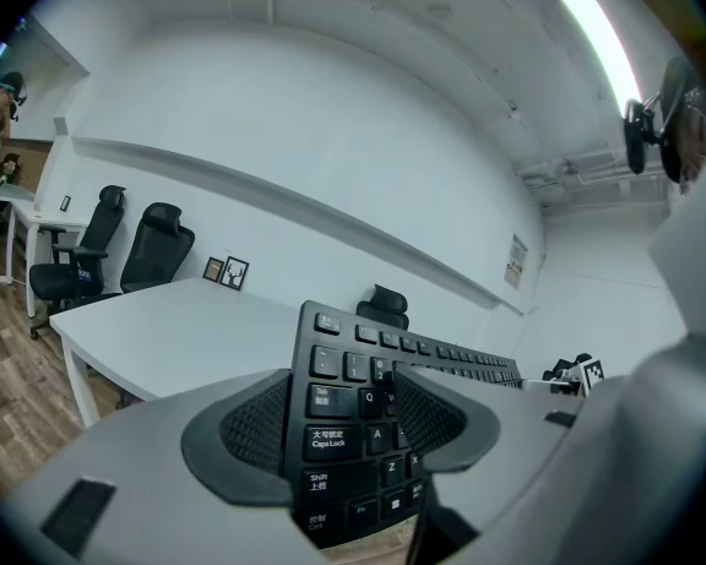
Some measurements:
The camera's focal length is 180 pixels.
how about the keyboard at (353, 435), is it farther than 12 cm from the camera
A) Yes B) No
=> B
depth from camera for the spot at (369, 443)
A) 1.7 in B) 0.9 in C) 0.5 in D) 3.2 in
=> D
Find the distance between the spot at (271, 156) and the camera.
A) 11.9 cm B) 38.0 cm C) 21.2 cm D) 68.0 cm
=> D
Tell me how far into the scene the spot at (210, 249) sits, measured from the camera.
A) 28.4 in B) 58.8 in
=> A
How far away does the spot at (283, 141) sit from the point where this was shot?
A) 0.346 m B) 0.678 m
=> B
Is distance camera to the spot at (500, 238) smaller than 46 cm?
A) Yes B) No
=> B
